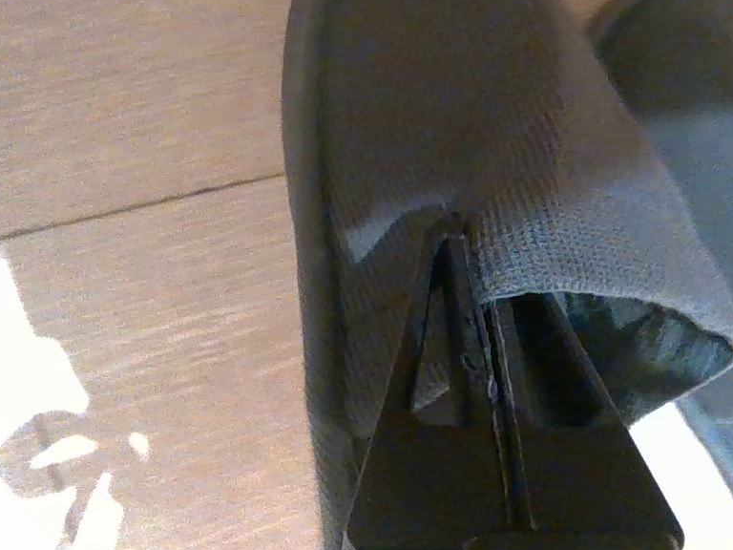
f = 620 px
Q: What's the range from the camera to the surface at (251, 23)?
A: 199 millimetres
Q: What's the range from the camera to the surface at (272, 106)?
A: 204 millimetres
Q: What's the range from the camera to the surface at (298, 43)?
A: 182 millimetres
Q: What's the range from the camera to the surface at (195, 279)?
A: 199 millimetres
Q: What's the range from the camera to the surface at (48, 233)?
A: 189 millimetres
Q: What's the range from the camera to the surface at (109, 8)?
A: 190 millimetres
